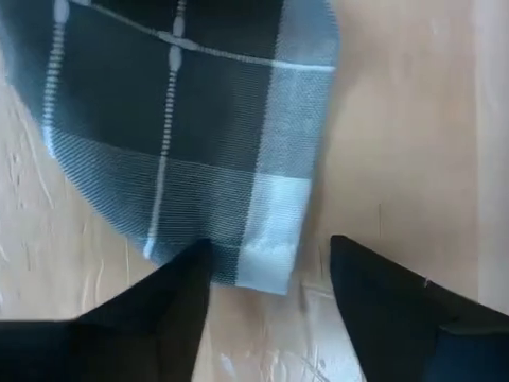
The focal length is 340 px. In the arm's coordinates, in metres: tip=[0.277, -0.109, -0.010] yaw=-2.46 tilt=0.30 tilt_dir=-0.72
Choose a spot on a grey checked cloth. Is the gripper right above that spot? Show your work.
Grey checked cloth: at (173, 88)
Spot straight below the gripper: (275, 254)
Error right in the image ≈ -0.030 m
Error up in the image ≈ 0.050 m
Image right, in the arm's axes = (cos(yaw), sin(yaw)) = (cos(-2.46), sin(-2.46)) = (-0.777, -0.630)
Image up, in the arm's axes = (-sin(yaw), cos(yaw)) = (0.630, -0.777)
Move = error right × image right + error up × image up = -0.030 × (-0.777, -0.630) + 0.050 × (0.630, -0.777) = (0.055, -0.020) m
New position = tip + move = (0.277, -0.109) + (0.055, -0.020) = (0.332, -0.129) m
Length of the move = √(0.055² + (-0.020)²) = 0.059 m
Lined up (within 0.02 m)? 0.059 ≥ 0.02, so no
